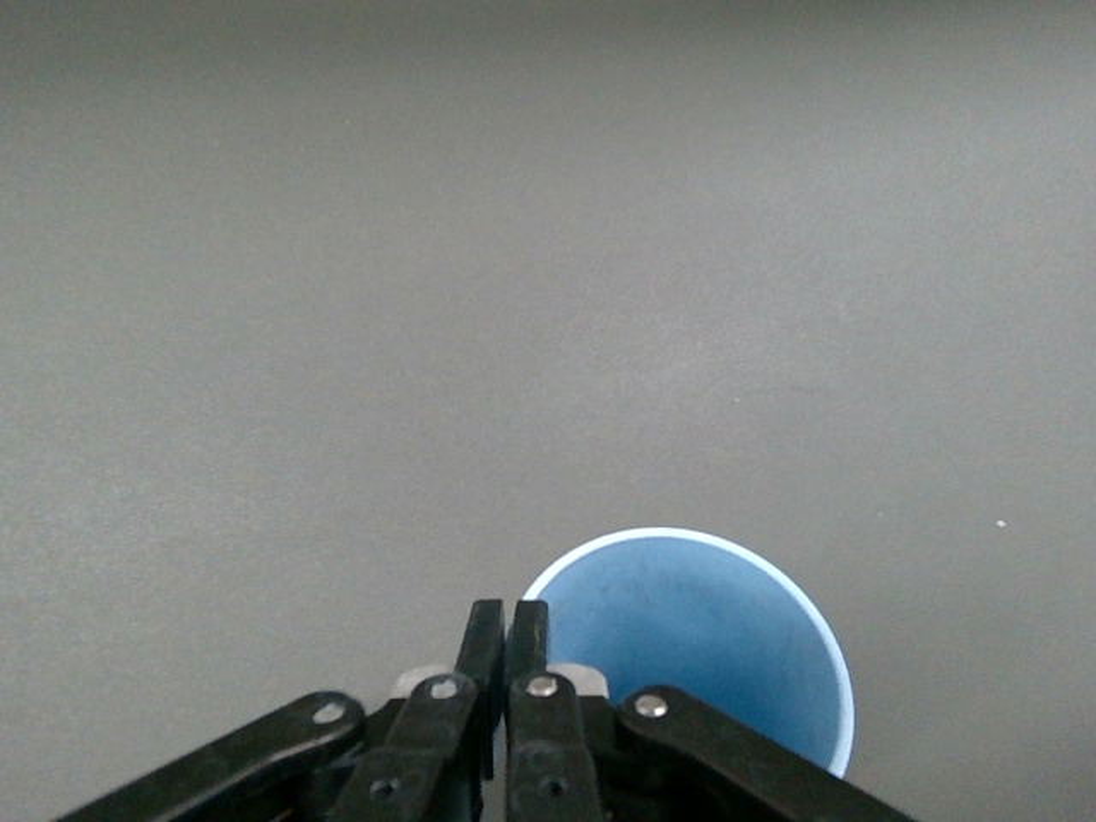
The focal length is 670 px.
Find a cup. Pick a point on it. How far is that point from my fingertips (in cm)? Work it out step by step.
Where the fingertips would meet: pixel (511, 669), depth ~ 16.4 cm
Cup: pixel (682, 608), depth ~ 18.0 cm
Forward = object depth - fingertip depth = 18.0 - 16.4 = 1.6 cm
Right of the fingertips ~ 4.5 cm
Down from the fingertips ~ -1.0 cm
Total distance = sqrt(forward**2 + right**2 + down**2) = sqrt(1.6**2 + 4.5**2 + (-1.0)**2) = 4.9 cm
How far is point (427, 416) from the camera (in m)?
0.271
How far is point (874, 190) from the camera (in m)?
0.353
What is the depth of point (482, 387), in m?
0.279
